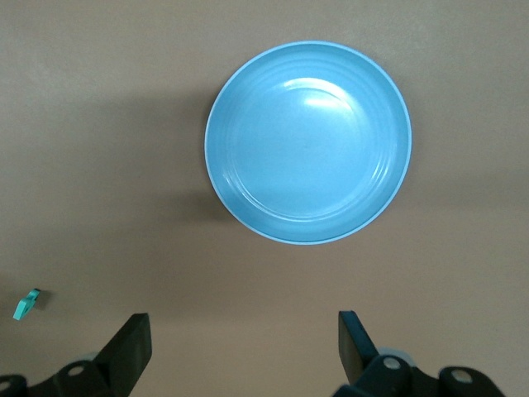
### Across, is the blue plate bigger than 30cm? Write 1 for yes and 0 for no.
0

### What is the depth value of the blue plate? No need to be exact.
32cm.

